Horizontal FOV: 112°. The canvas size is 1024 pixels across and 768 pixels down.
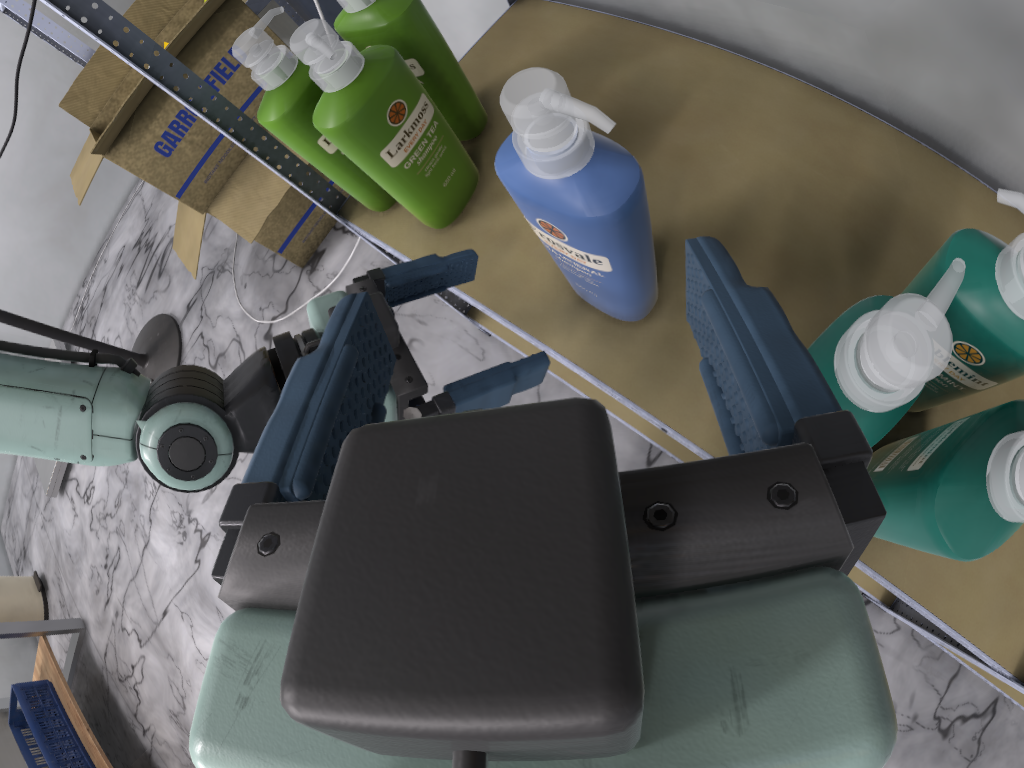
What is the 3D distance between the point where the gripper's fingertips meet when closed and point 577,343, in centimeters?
30.5

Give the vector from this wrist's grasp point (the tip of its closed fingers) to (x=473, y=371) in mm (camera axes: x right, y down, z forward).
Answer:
(-81, 1, 863)

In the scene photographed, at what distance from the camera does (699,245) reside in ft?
0.444

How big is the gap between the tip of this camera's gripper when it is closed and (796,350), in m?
0.082

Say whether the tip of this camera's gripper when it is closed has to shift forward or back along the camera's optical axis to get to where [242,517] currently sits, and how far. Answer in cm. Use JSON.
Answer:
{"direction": "back", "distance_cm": 6.4}

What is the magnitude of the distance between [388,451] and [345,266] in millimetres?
1183

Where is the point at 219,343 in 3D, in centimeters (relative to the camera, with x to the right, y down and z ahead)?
(-81.2, -11.2, 129.3)

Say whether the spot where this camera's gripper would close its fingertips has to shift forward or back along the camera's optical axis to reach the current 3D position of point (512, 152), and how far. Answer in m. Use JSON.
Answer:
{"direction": "forward", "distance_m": 0.125}

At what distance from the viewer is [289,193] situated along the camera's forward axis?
1063mm

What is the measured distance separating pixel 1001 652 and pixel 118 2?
270.8 centimetres

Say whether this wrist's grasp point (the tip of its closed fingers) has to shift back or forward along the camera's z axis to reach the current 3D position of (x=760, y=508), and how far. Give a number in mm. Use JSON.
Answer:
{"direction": "back", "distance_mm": 92}

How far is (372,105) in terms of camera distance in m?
0.353

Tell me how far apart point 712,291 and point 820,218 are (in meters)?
0.390

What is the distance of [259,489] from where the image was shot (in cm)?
9.7

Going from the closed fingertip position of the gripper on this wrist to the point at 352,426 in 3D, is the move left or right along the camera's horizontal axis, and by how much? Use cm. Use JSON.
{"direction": "left", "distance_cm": 4.7}

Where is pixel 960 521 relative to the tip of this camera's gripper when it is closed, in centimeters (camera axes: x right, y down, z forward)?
(20.0, 8.8, 1.5)

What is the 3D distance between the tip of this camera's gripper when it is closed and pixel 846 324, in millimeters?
160

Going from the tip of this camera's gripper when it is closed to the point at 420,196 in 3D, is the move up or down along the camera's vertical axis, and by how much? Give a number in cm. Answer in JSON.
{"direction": "up", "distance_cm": 15.0}

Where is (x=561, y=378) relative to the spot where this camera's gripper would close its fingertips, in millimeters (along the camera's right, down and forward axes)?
(78, 16, 718)

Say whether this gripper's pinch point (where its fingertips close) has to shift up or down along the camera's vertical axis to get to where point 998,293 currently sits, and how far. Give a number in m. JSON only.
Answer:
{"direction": "up", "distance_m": 0.019}
